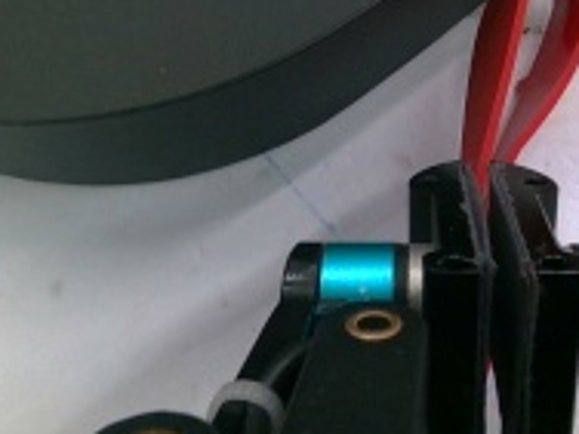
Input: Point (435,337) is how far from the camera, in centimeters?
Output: Point (435,337) sits about 7.8 cm away.
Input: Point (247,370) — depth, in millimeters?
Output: Maybe 75 mm.
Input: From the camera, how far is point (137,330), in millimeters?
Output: It's roughly 129 mm from the lens.
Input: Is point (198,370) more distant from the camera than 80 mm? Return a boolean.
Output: true
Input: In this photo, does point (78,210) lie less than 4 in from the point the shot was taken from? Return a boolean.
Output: false
